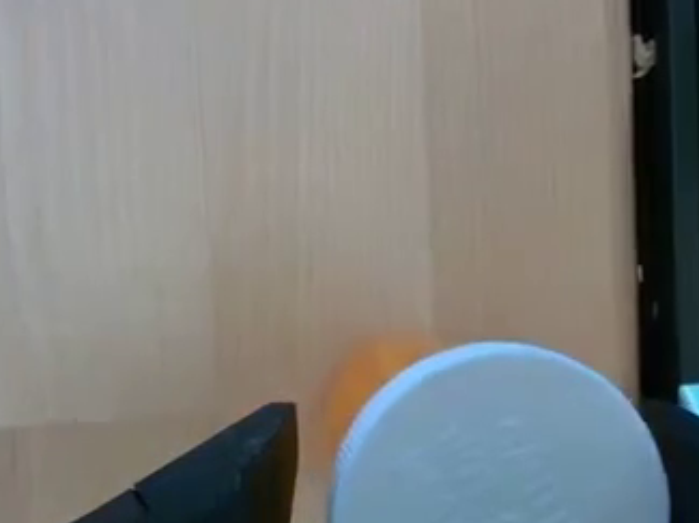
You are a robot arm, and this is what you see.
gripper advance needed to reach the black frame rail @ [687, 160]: 6 centimeters
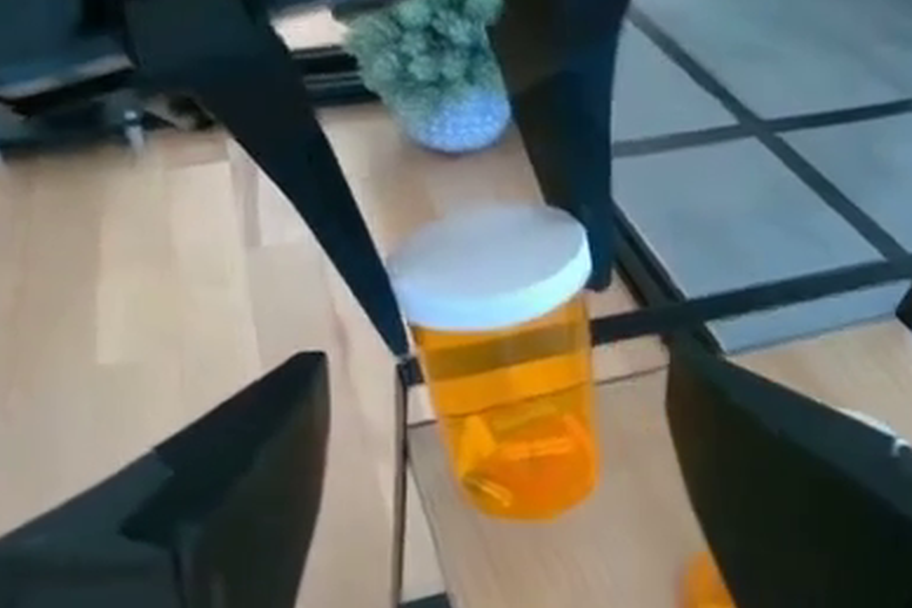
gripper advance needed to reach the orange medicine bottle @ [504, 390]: 5 centimeters
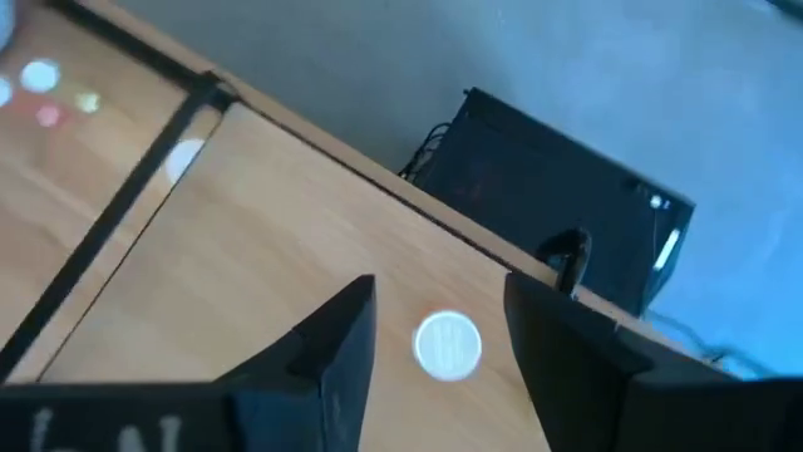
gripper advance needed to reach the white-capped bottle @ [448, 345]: 8 centimeters
